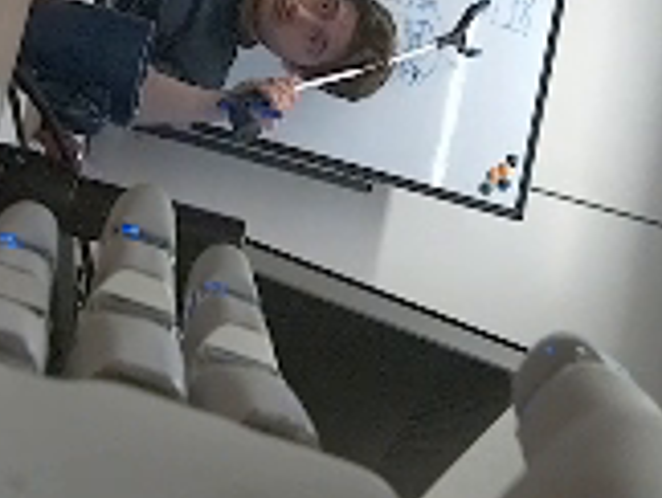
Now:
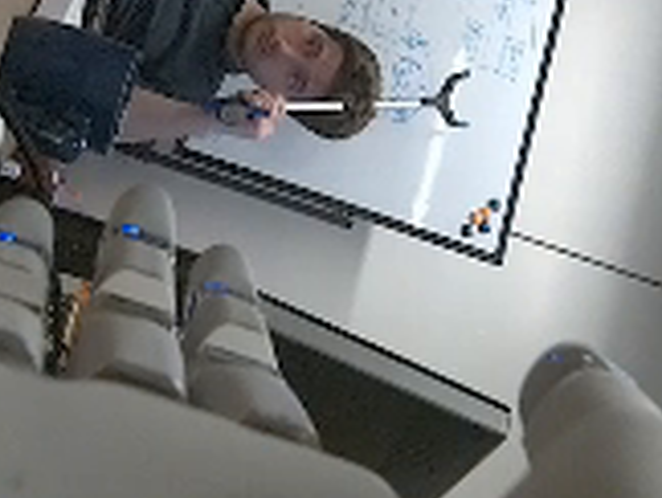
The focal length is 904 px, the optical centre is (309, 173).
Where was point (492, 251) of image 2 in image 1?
[512, 206]
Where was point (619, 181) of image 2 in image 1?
[636, 130]
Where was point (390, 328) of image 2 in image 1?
[416, 284]
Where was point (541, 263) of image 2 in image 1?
[561, 215]
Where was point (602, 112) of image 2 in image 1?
[616, 62]
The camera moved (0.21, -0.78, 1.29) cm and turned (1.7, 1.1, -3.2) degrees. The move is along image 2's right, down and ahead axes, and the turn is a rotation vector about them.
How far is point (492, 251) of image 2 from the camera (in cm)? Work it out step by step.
In image 1: (512, 206)
Lens distortion: small
Without the rotation = (512, 206) rotated by (-1.7, -1.1, 3.2) degrees = (491, 243)
Disparity in y = 243 - 251 = -8 px, too small to triangulate
Estimated depth ~ 212.1 cm
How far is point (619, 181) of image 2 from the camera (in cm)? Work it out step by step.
In image 1: (636, 130)
Lens distortion: small
Without the rotation = (636, 130) rotated by (-1.7, -1.1, 3.2) degrees = (617, 175)
Disparity in y = 175 - 181 = -6 px, too small to triangulate
Estimated depth ~ 247.1 cm
